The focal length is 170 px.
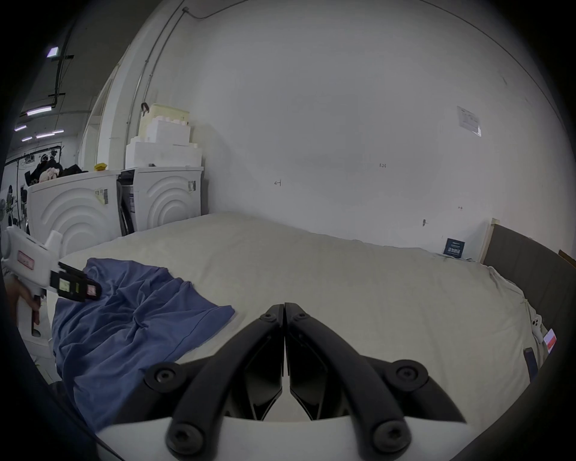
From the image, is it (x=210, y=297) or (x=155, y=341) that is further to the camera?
(x=210, y=297)

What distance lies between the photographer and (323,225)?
106.3 centimetres

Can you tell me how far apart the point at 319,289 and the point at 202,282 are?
32.2 centimetres

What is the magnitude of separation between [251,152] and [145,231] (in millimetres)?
846

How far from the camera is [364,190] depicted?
36.67 inches

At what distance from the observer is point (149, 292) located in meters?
0.319

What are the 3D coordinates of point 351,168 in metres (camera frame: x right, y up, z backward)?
(0.375, 0.370, -0.925)

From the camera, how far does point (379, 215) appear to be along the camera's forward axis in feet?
3.067

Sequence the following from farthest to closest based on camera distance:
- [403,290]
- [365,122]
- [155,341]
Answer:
1. [365,122]
2. [403,290]
3. [155,341]

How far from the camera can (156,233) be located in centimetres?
65.5

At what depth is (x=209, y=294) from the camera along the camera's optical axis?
1.223 ft

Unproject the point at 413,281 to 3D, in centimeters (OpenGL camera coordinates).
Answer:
(46.5, -18.5, -50.5)

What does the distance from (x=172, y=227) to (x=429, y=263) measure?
1.319 metres

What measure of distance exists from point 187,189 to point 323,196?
929mm

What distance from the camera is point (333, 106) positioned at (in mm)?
850

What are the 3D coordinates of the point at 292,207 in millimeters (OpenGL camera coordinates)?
(26, 155, -1103)

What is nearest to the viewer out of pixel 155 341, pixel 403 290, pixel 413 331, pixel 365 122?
pixel 155 341

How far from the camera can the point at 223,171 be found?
3.973 ft

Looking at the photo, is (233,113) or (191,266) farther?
(233,113)

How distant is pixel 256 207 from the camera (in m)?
1.191

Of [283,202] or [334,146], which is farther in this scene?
[283,202]

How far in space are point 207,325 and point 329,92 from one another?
4.154ft

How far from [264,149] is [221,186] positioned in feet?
1.493
